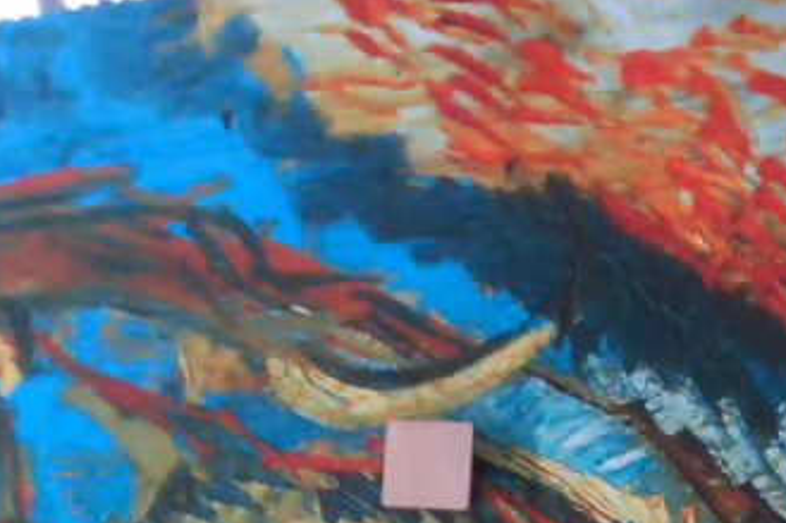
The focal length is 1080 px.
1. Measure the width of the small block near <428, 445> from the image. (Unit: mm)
29 millimetres
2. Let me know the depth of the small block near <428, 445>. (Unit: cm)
36 centimetres
